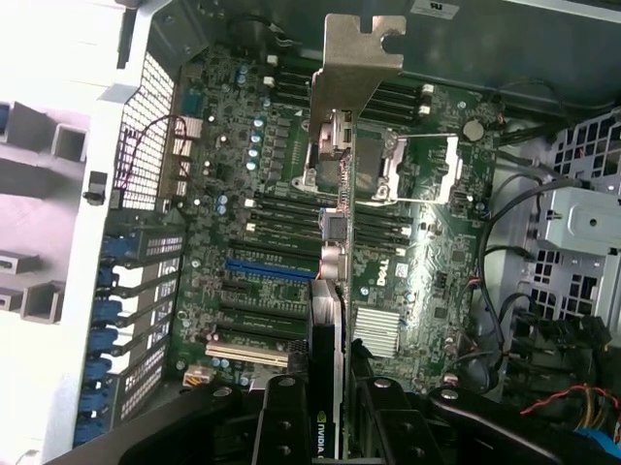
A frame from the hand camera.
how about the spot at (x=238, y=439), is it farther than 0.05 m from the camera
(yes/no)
yes

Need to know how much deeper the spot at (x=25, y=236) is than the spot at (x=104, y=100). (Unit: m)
approx. 0.162 m

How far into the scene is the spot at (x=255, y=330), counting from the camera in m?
approx. 0.368 m

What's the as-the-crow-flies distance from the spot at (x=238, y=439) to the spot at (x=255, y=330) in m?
approx. 0.277 m

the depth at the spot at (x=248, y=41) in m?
approx. 0.348 m

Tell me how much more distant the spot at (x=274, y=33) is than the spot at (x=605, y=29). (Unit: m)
approx. 0.091 m

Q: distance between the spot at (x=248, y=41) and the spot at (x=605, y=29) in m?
approx. 0.271 m

